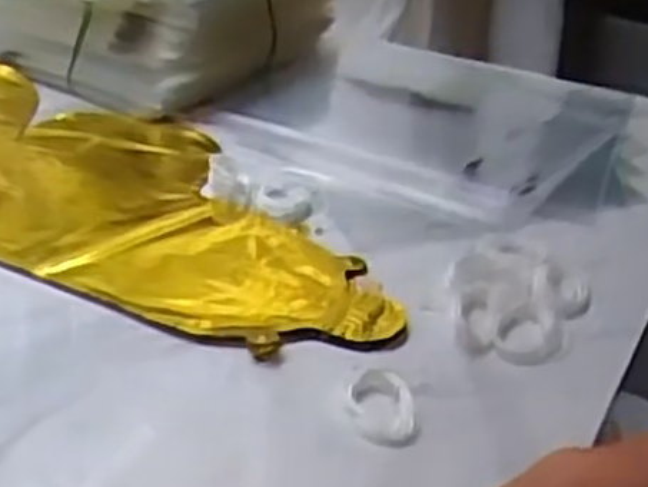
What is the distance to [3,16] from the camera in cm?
78.1

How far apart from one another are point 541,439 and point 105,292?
0.747 feet

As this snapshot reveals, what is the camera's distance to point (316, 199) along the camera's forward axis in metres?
0.610

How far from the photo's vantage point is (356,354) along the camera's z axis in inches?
18.99

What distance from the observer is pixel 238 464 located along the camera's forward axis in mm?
418

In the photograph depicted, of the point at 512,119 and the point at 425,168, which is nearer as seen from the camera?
the point at 425,168

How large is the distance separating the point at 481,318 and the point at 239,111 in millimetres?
285

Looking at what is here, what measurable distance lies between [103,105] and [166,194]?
0.451 ft

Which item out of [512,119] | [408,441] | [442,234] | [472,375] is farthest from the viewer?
[512,119]

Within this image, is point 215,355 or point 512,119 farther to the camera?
point 512,119

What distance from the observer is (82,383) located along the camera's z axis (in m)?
0.462

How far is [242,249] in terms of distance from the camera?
0.565m

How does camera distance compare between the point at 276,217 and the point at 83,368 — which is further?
the point at 276,217

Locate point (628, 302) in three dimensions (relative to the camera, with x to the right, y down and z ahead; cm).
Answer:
(16.2, 3.1, 54.3)

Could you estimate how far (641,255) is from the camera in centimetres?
58.7

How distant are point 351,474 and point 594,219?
26.9 cm

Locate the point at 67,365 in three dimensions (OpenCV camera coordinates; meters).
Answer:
(-0.120, 0.058, 0.474)

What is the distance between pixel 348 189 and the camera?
24.77 inches

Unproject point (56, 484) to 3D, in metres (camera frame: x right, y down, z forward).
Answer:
(-0.106, 0.096, 0.401)

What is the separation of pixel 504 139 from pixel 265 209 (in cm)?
20.3

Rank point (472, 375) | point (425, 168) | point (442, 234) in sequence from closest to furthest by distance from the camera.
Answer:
point (472, 375) → point (442, 234) → point (425, 168)

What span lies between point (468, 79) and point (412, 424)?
0.396m

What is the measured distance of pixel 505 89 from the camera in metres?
0.770
